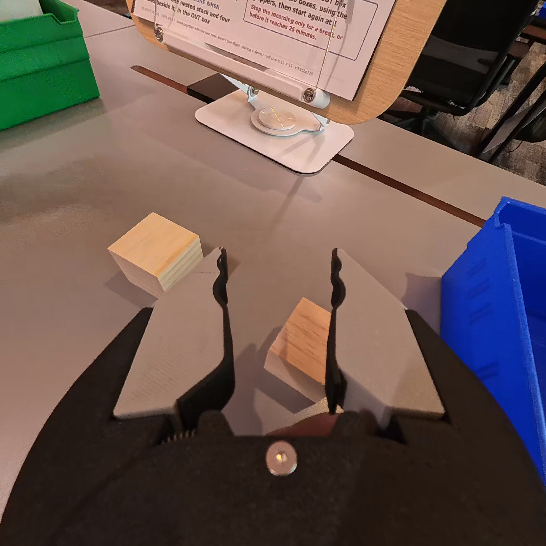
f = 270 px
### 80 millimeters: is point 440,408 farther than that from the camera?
no

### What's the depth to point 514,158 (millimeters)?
1981 millimeters

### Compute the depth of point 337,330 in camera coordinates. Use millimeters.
82 millimeters

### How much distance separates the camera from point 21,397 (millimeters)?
198 millimeters

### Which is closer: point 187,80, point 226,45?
point 226,45

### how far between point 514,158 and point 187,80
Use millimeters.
2551 millimeters

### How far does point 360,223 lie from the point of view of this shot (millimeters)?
331 millimeters

